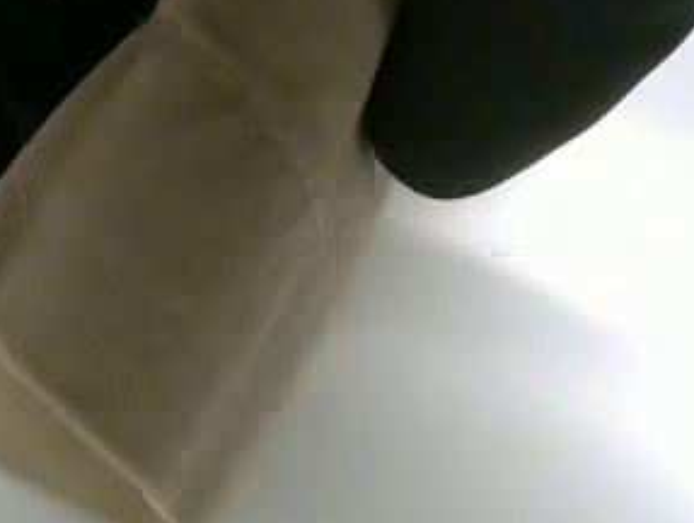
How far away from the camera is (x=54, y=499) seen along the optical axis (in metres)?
0.223

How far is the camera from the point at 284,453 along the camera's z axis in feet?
0.740

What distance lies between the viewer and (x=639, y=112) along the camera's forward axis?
0.863ft

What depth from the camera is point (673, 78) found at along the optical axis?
0.267m

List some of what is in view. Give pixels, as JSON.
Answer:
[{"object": "leg hem", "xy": [134, 289]}]
